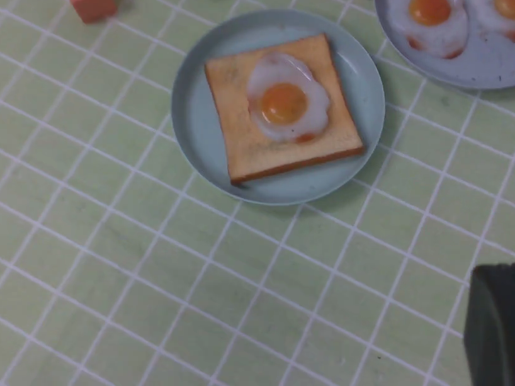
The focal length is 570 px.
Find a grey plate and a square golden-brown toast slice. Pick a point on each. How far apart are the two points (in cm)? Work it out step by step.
Grey plate: at (267, 28), depth ~ 53.8 cm
Square golden-brown toast slice: at (261, 157), depth ~ 47.8 cm
Offset across the image ~ 12.3 cm
Depth offset = 53.8 - 47.8 = 6.0 cm
Straight-line distance = sqrt(offset across the image**2 + depth offset**2) = sqrt(12.3**2 + 6.0**2) = 13.7 cm
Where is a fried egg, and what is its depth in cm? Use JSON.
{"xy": [513, 5], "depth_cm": 53.5}
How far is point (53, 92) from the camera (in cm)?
53.0
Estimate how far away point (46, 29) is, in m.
0.55
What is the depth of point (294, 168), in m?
0.49
